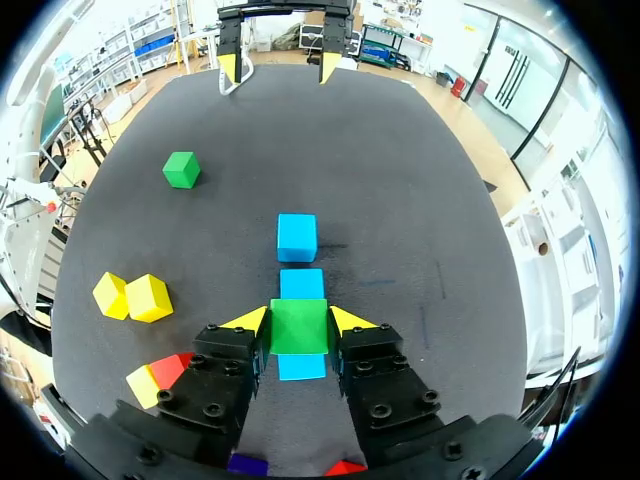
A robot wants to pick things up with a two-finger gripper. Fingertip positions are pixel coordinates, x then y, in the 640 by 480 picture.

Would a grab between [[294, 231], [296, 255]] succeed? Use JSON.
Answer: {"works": false, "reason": "too_narrow"}

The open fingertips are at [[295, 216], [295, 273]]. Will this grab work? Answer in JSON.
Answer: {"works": true}

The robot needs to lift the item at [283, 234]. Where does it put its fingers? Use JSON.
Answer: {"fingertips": [[265, 241], [327, 243]]}

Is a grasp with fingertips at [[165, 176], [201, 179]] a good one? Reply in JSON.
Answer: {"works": true}

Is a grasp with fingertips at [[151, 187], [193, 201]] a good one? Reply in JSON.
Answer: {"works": false, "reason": "slips"}

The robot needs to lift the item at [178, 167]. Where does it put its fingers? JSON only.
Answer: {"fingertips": [[160, 199], [212, 156]]}

